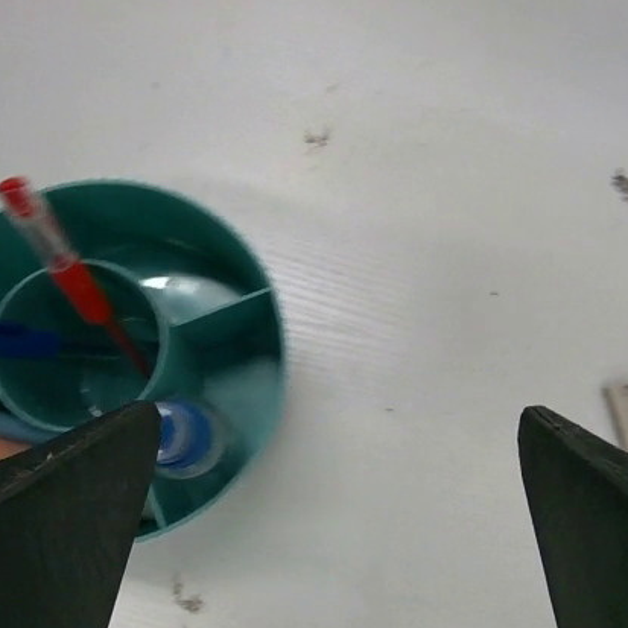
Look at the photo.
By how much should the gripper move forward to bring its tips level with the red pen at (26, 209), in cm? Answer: About 6.5 centimetres, forward only.
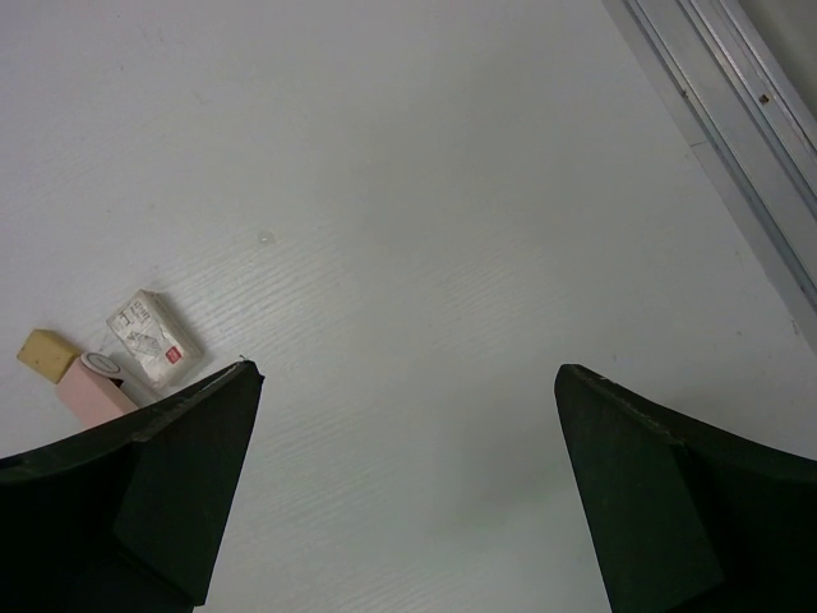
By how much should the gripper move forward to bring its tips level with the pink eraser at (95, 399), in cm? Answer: About 6.0 centimetres, forward only.
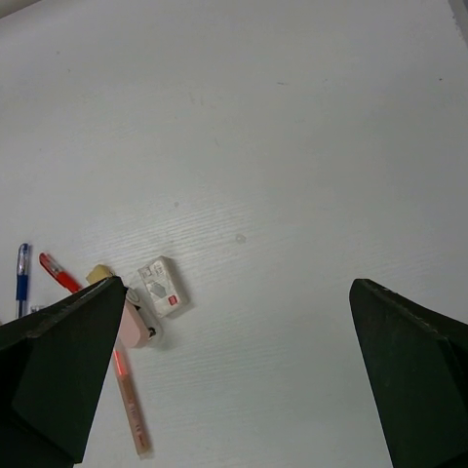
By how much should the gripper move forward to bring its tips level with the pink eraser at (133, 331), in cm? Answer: About 8.3 centimetres, forward only.
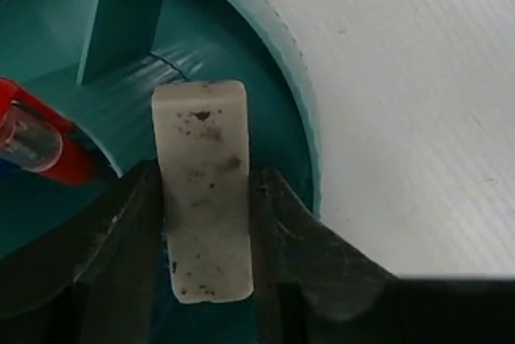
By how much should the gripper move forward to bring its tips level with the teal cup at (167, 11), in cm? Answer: About 9.0 centimetres, forward only.
